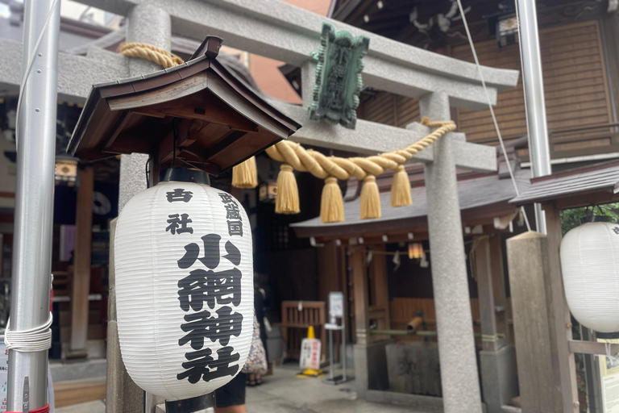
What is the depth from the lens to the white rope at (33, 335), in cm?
202.1
